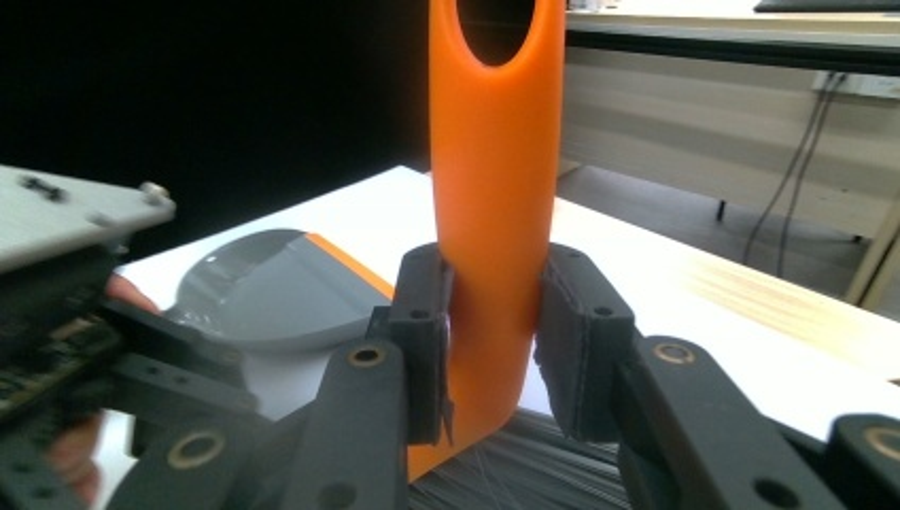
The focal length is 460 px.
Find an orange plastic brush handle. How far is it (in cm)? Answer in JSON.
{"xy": [495, 103], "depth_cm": 7.7}
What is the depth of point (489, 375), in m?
0.11
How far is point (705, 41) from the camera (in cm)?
103.1
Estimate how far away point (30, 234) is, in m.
0.13
